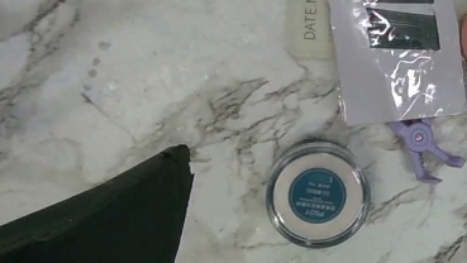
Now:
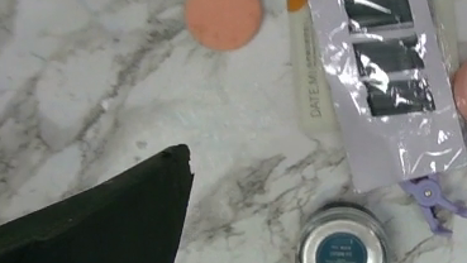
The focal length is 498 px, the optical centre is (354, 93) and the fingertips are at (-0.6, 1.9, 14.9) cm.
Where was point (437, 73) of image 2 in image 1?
[446, 12]
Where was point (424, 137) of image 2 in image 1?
[423, 78]
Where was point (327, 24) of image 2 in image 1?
out of view
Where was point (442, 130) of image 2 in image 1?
[443, 73]
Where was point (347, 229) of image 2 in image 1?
[328, 166]
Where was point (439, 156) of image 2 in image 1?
[436, 100]
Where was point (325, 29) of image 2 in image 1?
out of view
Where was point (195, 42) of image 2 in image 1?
out of view
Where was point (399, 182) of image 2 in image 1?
[391, 122]
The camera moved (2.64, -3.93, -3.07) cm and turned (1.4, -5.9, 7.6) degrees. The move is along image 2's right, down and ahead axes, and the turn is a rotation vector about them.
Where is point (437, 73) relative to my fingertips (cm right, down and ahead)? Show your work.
Same point in image 1: (446, 12)
Lens distortion: small
Corrected for the turn = (446, 12) rotated by (-1.4, 5.9, -7.6) degrees = (489, 8)
Shift in y = 8 - 73 = -65 px
Pixels from centre = 8 - 93 = -85 px
Depth = (focal length * move down - pixels from centre * move ahead) / shift = (498 * (-3.93) - (-85) * (-3.07)) / (-65) = (-1957.14 - 260.95) / (-65) = -2218.09 / (-65) = 34.1 cm
Right of the camera = (x - centre x) * depth / focal length = (437 - 354) * 34.1 / 498 = 5.7 cm
Down from the camera = (y - centre y) * depth / focal length = (73 - 93) * 34.1 / 498 = -1.4 cm
From the fingertips = (right, down, depth) - fingertips = (5.7, -1.4, 34.1) - (-0.6, 1.9, 14.9) = (6.3, -3.3, 19.2) cm
Is that point where the fingertips would close? no
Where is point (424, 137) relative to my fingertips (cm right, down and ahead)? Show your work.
Same point in image 1: (423, 78)
Lens distortion: small
Corrected for the turn = (423, 78) rotated by (-1.4, 5.9, -7.6) degrees = (474, 77)
Shift in y = 77 - 137 = -60 px
Pixels from centre = 77 - 93 = -16 px
Depth = (focal length * move down - pixels from centre * move ahead) / shift = (498 * (-3.93) - (-16) * (-3.07)) / (-60) = (-1957.14 - 49.12) / (-60) = -2006.26 / (-60) = 33.4 cm
Right of the camera = (x - centre x) * depth / focal length = (424 - 354) * 33.4 / 498 = 4.7 cm
Down from the camera = (y - centre y) * depth / focal length = (137 - 93) * 33.4 / 498 = 3.0 cm
From the fingertips = (right, down, depth) - fingertips = (4.7, 3.0, 33.4) - (-0.6, 1.9, 14.9) = (5.3, 1.1, 18.5) cm
Is that point where the fingertips would close? no
